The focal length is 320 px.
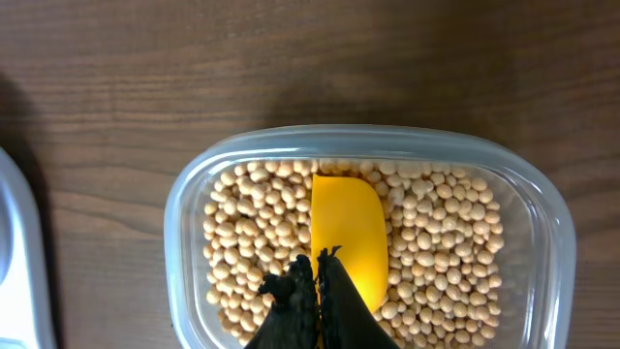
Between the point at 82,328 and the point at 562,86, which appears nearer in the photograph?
the point at 562,86

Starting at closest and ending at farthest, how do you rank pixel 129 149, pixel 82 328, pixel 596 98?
pixel 596 98, pixel 129 149, pixel 82 328

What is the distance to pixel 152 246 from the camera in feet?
0.737

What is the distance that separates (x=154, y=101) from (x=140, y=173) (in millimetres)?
51

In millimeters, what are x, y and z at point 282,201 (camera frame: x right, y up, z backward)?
(-11, -13, -143)

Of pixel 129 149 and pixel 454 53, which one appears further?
pixel 129 149

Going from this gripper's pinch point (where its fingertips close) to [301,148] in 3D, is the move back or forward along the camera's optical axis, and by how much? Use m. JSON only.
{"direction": "forward", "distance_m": 0.032}

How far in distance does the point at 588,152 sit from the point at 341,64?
0.142 meters

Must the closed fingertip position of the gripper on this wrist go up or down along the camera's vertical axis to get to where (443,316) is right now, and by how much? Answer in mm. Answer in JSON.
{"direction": "down", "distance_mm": 32}

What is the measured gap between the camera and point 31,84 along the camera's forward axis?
22.2 cm

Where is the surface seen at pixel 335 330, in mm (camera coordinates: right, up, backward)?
(5, -30, -59)

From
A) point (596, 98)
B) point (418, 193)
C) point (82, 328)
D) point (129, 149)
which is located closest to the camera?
point (418, 193)

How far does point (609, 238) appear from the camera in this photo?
172 millimetres

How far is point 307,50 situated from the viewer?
0.185m

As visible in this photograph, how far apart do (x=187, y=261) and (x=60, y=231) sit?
0.160m

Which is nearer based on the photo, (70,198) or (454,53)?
(454,53)

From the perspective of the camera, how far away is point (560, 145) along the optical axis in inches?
6.65

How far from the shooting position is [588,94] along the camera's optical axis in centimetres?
16.3

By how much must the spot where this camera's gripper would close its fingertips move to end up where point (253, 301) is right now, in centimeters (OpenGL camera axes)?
(-2.5, -2.6, -5.4)

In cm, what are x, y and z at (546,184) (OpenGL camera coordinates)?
(8.4, -0.4, -10.9)

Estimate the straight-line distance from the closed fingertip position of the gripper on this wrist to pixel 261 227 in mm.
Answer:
55

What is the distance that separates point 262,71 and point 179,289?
5.07 inches

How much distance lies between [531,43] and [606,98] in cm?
4.8

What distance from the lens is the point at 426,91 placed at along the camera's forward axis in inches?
6.97

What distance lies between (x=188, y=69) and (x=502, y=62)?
18.4cm

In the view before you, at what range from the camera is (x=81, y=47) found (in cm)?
21.1

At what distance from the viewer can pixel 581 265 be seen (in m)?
0.176
